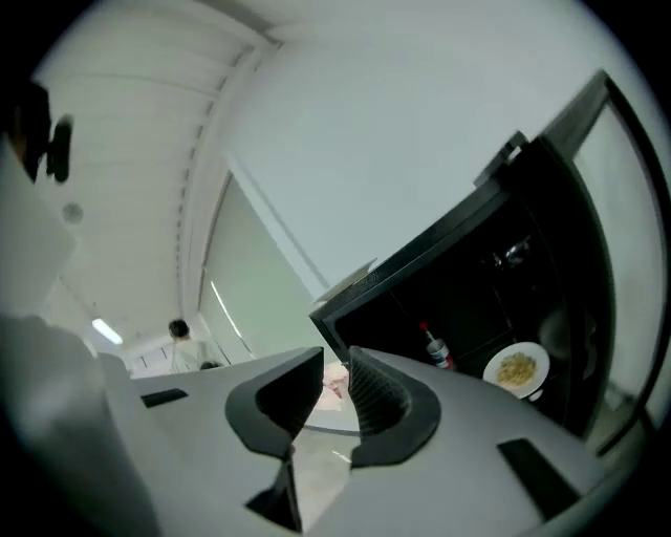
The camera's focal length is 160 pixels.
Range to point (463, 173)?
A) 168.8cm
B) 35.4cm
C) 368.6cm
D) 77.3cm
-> B) 35.4cm
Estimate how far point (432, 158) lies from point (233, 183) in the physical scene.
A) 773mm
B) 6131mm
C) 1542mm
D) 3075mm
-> C) 1542mm
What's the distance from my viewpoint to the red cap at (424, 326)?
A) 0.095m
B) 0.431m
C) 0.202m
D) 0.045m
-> B) 0.431m
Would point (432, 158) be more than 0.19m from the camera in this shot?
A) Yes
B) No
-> A) Yes
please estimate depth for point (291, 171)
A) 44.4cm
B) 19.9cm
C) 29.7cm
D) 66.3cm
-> D) 66.3cm
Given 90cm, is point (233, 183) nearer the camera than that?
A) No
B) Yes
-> A) No
